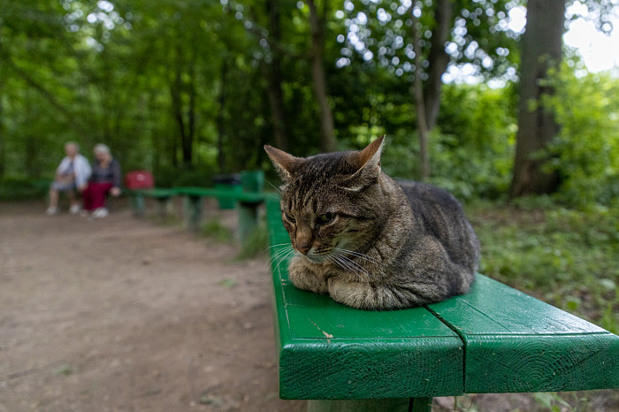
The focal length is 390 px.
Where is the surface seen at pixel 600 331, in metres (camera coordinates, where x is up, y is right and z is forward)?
(-0.40, 0.92, 1.22)

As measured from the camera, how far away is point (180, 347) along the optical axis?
3014mm

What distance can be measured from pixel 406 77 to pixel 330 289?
11.6m

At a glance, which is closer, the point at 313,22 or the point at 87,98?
the point at 313,22

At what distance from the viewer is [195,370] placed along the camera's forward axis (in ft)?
8.85

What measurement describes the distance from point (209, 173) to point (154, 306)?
31.9ft

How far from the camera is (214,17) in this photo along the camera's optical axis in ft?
29.6

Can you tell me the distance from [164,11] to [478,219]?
8579 millimetres

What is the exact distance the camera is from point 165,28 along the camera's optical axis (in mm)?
11656

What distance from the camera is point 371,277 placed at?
1.57 metres

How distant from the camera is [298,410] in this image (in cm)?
223

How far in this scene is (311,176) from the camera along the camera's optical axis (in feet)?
5.55

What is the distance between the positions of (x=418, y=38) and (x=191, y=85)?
10.1m

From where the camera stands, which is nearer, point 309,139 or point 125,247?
point 125,247

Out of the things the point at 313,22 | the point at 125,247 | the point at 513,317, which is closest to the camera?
the point at 513,317

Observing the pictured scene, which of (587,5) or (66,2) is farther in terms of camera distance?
(66,2)

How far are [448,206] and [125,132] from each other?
46.1 ft

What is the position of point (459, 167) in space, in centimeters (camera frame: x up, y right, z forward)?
(89, 346, 894)

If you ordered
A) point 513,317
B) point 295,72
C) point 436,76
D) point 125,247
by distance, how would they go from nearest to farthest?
point 513,317 < point 125,247 < point 436,76 < point 295,72

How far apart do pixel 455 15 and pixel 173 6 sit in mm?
7673

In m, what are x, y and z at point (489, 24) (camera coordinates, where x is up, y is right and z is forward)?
(5.20, 5.15, 11.08)

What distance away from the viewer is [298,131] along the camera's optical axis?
12.8 m

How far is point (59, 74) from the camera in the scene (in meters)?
12.2
